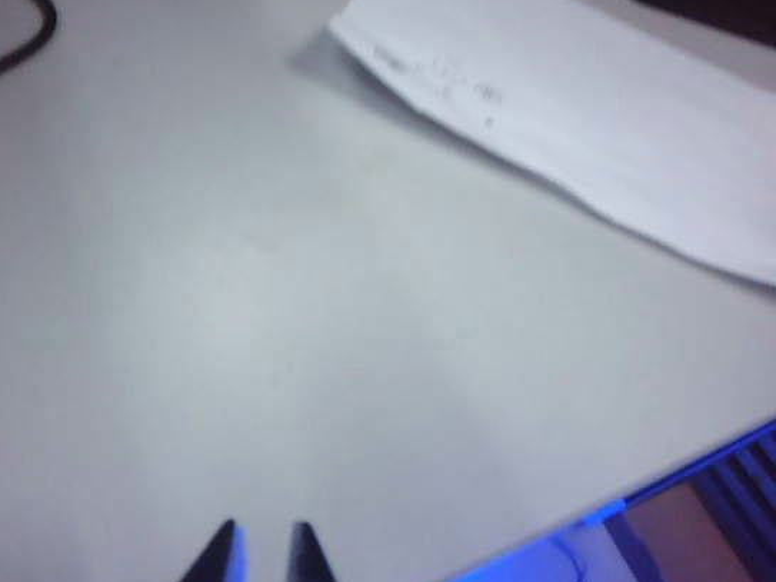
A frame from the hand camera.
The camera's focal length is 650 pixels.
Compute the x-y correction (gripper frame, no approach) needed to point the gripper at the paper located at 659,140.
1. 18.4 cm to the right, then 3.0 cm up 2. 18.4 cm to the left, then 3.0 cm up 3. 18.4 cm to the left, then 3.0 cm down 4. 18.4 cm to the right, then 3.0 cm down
4. 18.4 cm to the right, then 3.0 cm down
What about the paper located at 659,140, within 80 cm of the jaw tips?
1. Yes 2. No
1. Yes
